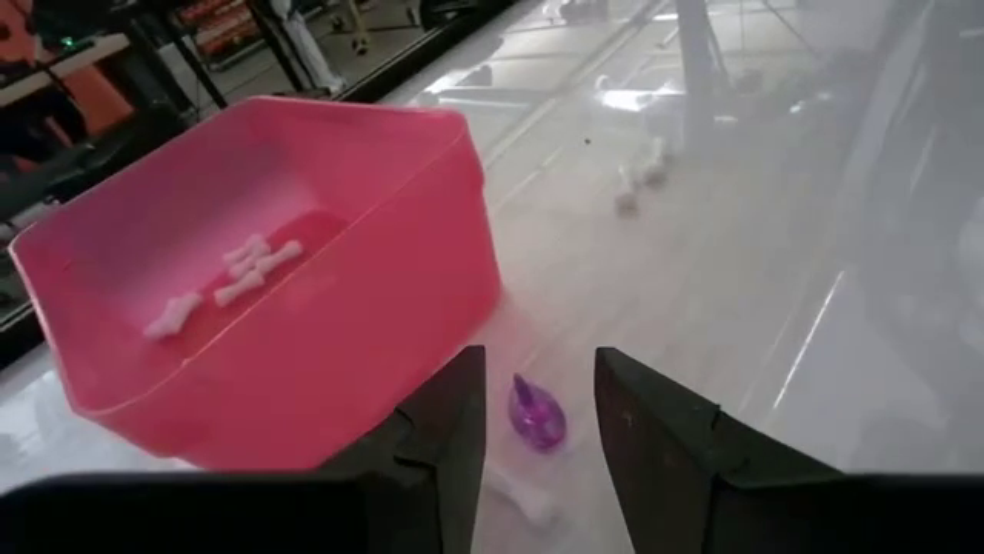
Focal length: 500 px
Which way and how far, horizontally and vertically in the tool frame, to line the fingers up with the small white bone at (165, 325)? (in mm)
169mm to the left / 45mm down

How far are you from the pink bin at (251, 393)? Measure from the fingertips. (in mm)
71mm

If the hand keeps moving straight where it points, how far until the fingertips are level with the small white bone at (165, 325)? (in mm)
118mm

